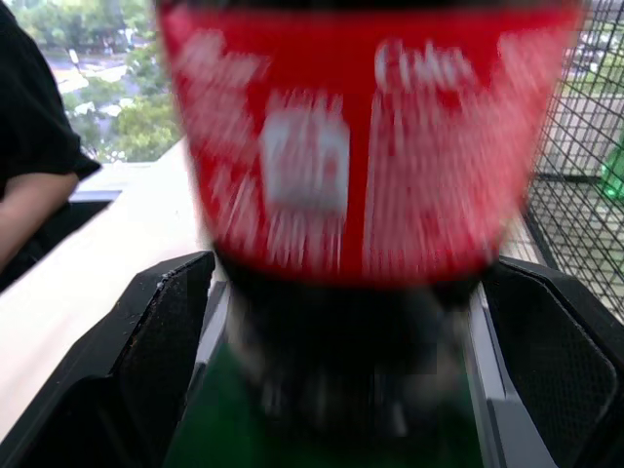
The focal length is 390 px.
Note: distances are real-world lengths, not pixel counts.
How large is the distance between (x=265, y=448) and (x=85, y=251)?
0.25 m

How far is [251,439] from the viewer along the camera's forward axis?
9.1 cm

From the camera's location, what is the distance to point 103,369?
56 millimetres

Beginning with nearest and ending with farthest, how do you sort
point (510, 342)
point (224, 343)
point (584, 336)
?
point (584, 336) < point (510, 342) < point (224, 343)

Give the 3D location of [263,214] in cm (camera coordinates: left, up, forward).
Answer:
(0.9, 0.4, 6.9)

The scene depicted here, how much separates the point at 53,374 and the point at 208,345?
0.06 m

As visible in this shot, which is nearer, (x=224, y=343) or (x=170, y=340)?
(x=170, y=340)

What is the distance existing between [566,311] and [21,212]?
671mm

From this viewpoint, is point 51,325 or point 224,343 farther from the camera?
point 51,325

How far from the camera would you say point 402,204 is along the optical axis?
0.06 metres

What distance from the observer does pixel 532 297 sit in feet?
0.24

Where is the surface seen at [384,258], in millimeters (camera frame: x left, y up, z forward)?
(-13, -4, 67)

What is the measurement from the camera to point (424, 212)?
0.212 feet

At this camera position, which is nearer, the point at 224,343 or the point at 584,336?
the point at 584,336

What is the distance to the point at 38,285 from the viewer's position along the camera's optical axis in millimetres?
251

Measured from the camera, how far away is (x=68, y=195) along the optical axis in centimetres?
62.9

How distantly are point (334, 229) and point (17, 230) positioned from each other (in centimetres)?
62.7

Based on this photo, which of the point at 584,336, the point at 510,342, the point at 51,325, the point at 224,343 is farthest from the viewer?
the point at 51,325

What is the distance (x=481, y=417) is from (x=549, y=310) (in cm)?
3.0

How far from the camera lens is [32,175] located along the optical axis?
0.59 meters

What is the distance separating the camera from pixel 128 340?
0.06 meters

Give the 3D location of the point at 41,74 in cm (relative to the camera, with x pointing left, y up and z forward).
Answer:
(42.8, 25.6, 60.1)

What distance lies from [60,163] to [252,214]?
683 millimetres
